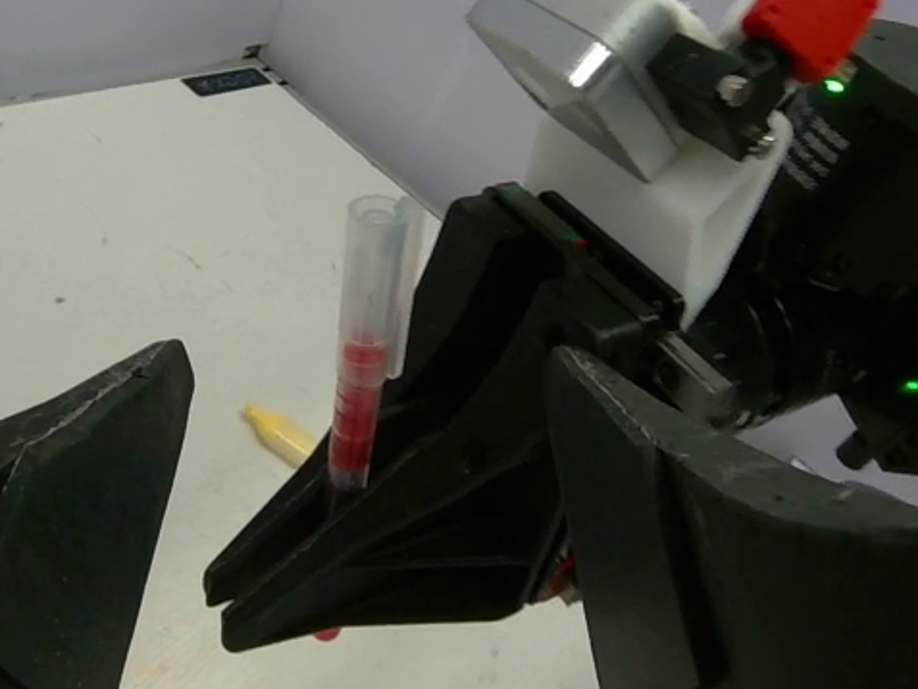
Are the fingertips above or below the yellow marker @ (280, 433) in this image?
The fingertips appear above the yellow marker @ (280, 433) in the image.
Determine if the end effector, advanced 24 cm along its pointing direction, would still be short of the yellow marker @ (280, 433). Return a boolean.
False
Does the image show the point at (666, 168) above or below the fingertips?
The point at (666, 168) appears above the fingertips in the image.
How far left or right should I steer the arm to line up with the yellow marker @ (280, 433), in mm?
Maybe 72 mm left.
